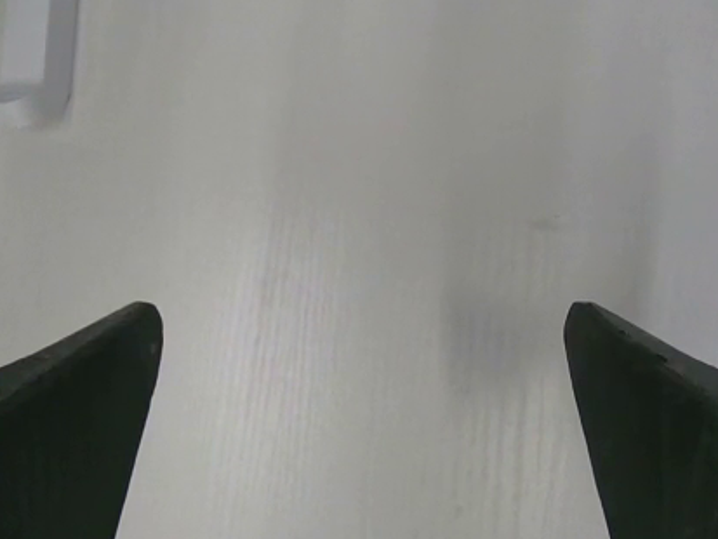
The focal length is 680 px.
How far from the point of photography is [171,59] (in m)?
0.328

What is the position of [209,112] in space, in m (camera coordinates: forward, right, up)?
(0.318, -0.070, 0.074)

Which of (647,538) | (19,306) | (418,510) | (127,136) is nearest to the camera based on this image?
(647,538)

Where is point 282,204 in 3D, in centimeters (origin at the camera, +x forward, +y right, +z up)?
(30.0, -3.4, 2.9)

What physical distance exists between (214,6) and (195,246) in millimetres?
115

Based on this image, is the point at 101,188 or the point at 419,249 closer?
the point at 419,249

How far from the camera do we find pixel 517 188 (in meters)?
0.260

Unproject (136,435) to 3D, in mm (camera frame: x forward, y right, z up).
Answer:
(138, -44, -33)

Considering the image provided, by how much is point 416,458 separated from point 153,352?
0.153 meters

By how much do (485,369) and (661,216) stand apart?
86 millimetres

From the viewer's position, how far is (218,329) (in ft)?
1.022

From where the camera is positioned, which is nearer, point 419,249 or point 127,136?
point 419,249

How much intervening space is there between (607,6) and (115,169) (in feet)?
0.784

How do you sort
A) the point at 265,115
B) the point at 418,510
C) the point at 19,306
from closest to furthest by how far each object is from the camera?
the point at 418,510
the point at 265,115
the point at 19,306

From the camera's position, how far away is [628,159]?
24.4 cm

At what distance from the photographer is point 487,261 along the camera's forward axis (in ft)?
0.865

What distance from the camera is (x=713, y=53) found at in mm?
234

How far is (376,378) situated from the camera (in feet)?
0.922

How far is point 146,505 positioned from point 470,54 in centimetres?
24.8

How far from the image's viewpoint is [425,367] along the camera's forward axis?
0.273 m

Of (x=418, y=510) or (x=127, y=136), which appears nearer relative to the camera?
(x=418, y=510)

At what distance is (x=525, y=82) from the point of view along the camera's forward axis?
0.259 metres
